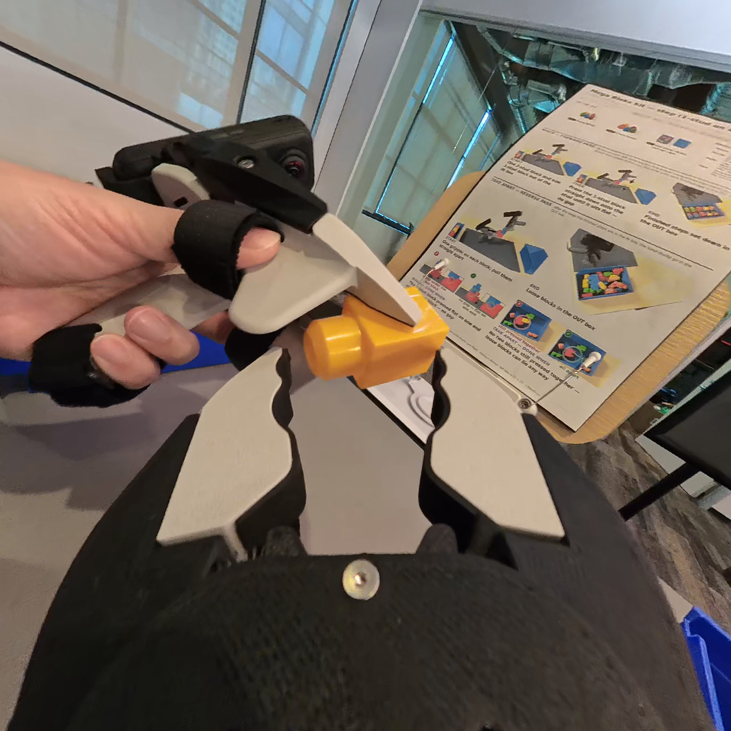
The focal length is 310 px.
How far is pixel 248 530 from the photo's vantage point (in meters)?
0.06

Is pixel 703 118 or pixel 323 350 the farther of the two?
pixel 703 118

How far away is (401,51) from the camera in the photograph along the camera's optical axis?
258.1 centimetres

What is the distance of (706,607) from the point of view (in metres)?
1.65

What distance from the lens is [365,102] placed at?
2.81 metres

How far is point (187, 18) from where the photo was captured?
197.2cm

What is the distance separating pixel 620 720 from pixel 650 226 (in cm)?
45.6

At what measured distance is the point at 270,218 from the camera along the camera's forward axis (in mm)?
125

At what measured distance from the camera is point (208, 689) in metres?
0.04

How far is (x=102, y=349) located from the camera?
11.9 cm

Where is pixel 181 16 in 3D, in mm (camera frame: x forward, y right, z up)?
(1954, -1170, 2220)

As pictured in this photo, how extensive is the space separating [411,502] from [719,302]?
0.37m

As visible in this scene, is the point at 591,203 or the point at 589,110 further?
the point at 589,110

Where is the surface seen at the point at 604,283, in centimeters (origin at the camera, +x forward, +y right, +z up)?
(34.1, 26.6, 9.1)

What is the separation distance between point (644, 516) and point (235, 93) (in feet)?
14.46

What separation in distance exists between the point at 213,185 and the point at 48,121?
2.78 meters

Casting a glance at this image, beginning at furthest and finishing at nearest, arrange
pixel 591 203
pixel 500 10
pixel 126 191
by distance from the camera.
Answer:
1. pixel 500 10
2. pixel 591 203
3. pixel 126 191
